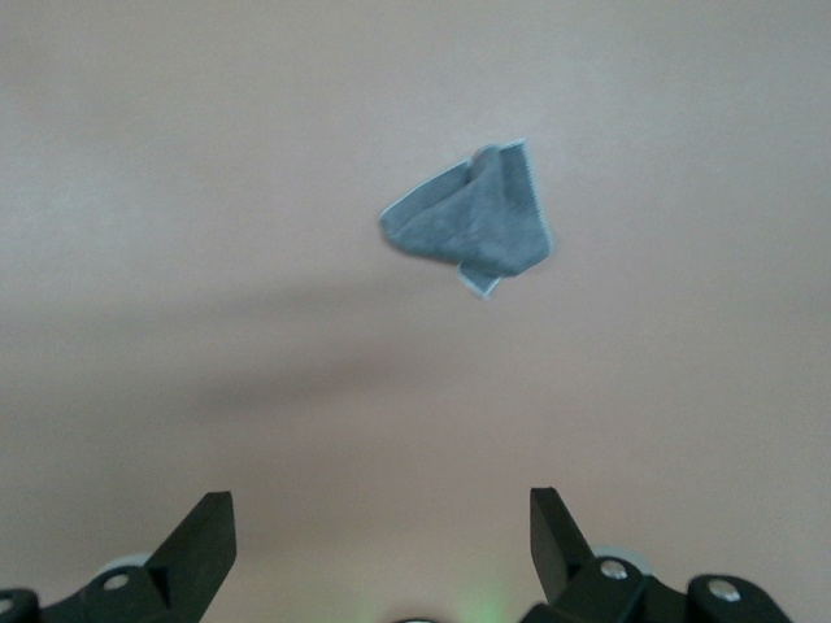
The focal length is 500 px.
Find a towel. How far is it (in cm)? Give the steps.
Position in the image: (474, 217)
Opposite edges: (443, 172), (511, 275)
Apparent span = sqrt((511 - 443)^2 + (275 - 172)^2) = 123 px
Actual span: about 13.8 cm
Depth = focal length * actual span / apparent span = 500 * 13.8 / 123 = 56.1 cm
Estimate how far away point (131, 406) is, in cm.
61.5
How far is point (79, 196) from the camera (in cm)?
56.6
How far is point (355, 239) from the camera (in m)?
0.577
